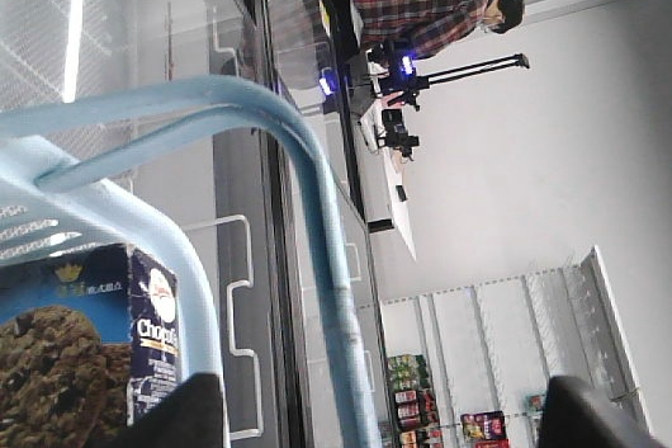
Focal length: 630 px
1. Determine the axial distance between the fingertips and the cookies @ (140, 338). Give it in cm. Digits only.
11.6
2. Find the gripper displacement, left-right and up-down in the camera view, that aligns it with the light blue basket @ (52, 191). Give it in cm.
12.3 left, 1.0 up
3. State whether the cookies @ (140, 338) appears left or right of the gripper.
left
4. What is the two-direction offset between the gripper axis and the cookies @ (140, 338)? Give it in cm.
9.5 left, 4.6 down
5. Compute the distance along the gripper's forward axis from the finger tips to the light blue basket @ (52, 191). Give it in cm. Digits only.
12.7
